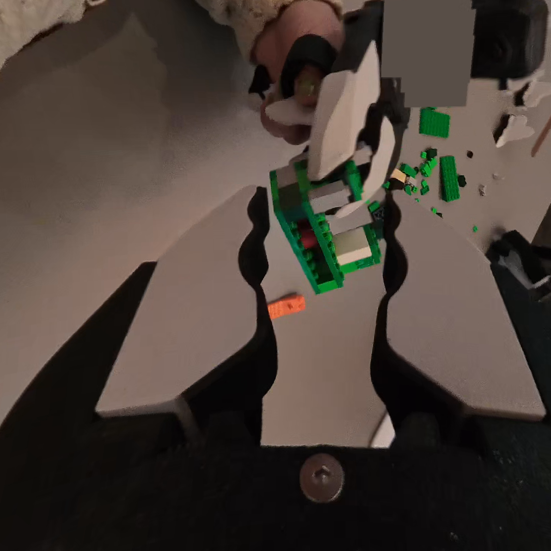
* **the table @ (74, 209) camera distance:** 28.2 cm
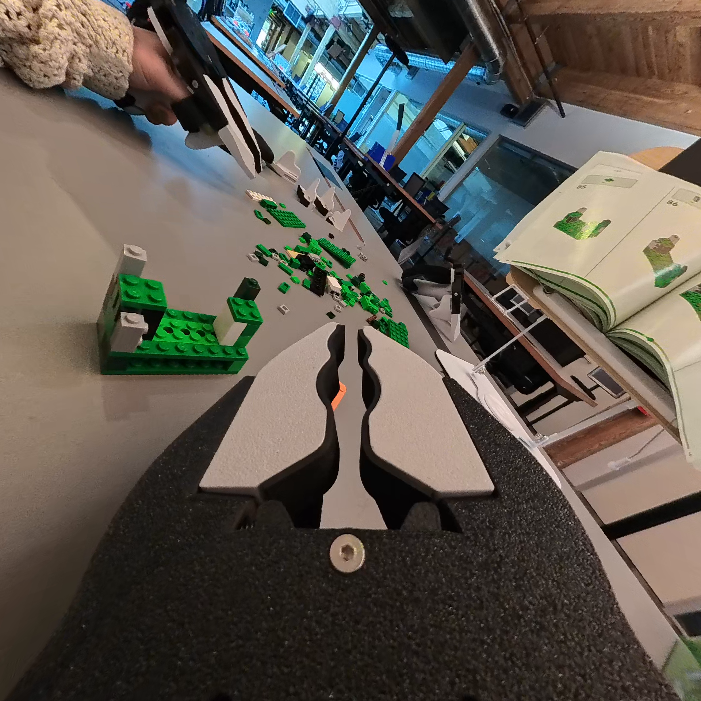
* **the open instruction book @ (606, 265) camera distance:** 31.2 cm
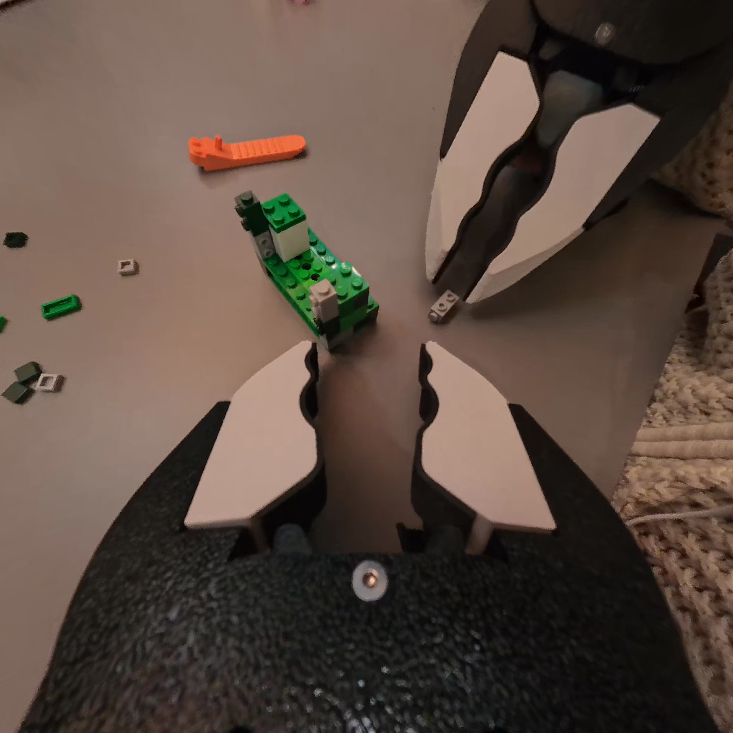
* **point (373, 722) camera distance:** 3.7 cm
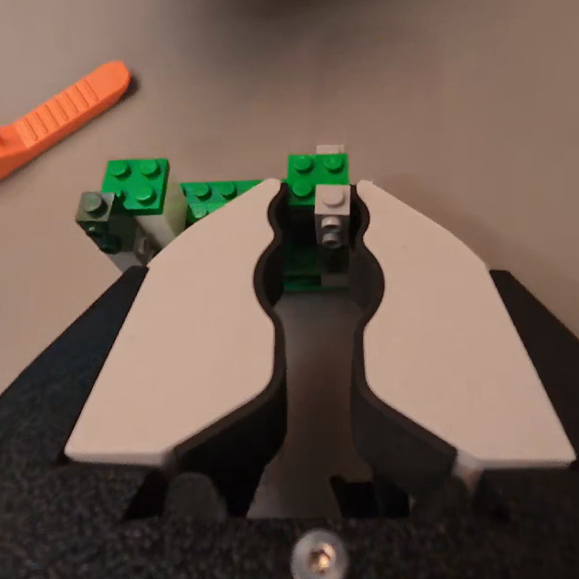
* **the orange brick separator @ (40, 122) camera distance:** 18.7 cm
